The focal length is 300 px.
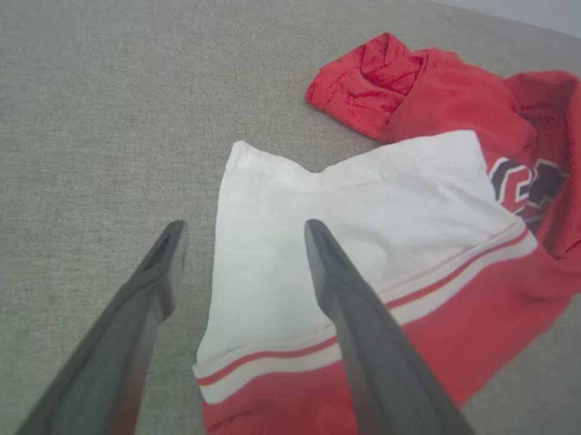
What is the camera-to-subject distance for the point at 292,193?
0.569 ft

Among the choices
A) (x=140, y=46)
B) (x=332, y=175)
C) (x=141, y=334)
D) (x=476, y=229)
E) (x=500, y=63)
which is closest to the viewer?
(x=141, y=334)

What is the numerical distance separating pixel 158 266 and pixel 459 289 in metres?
0.12

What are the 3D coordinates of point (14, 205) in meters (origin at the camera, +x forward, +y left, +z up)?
(0.135, 0.143, 0.006)

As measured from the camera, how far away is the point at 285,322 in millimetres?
143

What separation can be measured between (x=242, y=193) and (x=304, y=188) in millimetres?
37

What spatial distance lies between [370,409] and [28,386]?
0.14 meters

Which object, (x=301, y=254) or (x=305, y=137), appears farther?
(x=305, y=137)

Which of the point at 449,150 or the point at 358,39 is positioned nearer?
the point at 449,150

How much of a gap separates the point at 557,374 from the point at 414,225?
15.1 centimetres

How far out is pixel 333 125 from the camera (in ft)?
0.70

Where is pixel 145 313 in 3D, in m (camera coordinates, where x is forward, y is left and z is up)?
(0.067, 0.035, -0.023)

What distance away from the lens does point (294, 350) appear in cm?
13.5

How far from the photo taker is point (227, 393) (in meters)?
0.13

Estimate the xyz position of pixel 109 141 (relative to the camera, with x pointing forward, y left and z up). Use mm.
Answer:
(164, 108, 46)

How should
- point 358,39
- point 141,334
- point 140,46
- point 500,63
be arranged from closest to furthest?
point 141,334, point 140,46, point 358,39, point 500,63

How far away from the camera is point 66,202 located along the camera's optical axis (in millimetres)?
143

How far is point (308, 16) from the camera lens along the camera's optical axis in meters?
0.28

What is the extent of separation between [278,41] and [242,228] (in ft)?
0.59

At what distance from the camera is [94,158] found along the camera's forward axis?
0.16m

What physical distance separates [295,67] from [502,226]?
0.595ft

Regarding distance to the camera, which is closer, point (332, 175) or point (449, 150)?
point (449, 150)

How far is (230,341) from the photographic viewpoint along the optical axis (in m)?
0.14
